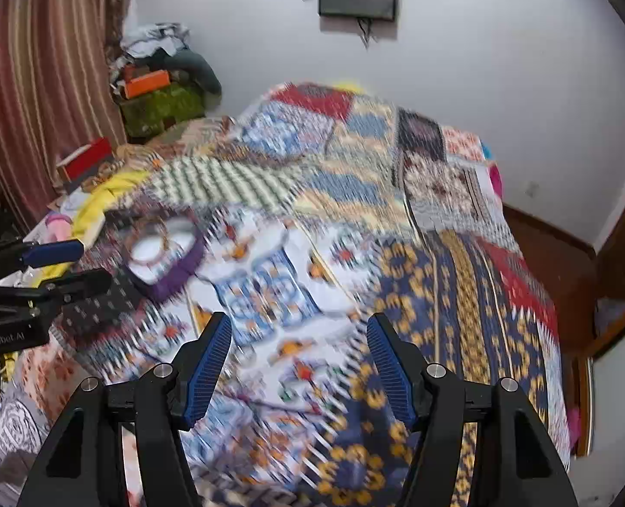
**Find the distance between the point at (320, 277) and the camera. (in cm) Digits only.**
27

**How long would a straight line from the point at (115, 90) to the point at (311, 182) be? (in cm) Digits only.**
173

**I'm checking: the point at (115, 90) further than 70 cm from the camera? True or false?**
True

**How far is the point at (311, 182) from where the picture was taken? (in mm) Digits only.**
373

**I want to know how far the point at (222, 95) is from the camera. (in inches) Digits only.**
60

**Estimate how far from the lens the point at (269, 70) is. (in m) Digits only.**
1.32

